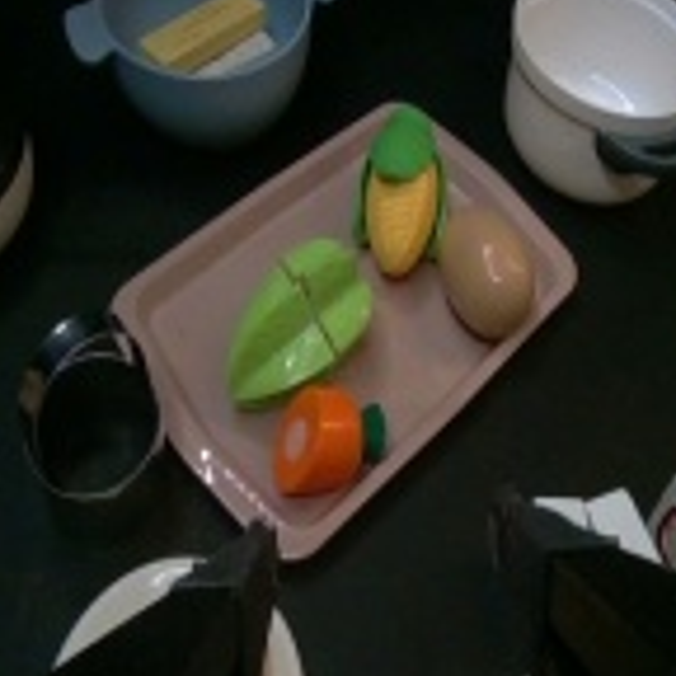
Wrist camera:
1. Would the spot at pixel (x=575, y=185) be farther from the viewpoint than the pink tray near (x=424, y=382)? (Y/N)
Y.
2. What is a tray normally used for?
A tray is normally used for holding, carrying or serving food and other items.
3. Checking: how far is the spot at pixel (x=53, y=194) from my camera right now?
Roughly 46.6 cm.
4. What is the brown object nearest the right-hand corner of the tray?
A toy egg
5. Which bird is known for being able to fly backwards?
The hummingbird is known for being able to fly backwards.
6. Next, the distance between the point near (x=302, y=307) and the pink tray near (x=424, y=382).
Roughly 7.6 cm.
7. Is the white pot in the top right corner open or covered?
Open
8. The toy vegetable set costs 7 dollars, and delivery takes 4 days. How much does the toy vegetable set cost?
7 dollars
